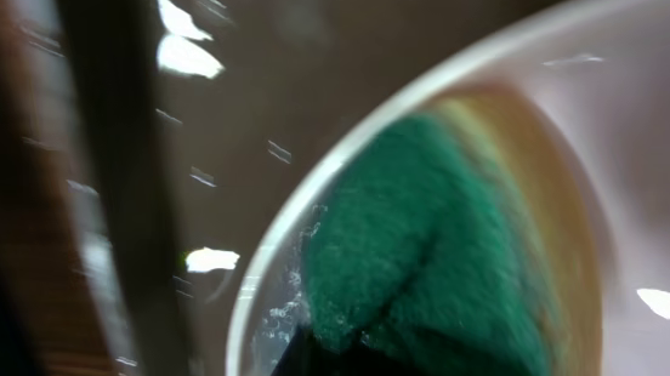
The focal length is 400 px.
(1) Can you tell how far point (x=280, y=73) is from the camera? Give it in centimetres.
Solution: 8.4 cm
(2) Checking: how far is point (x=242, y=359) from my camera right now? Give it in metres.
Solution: 0.116 m
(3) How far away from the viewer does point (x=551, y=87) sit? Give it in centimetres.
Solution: 7.6 cm
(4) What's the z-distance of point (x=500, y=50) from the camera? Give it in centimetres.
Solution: 7.3 cm
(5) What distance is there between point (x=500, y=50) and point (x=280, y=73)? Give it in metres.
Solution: 0.043 m
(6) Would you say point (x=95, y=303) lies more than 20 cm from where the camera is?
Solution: no
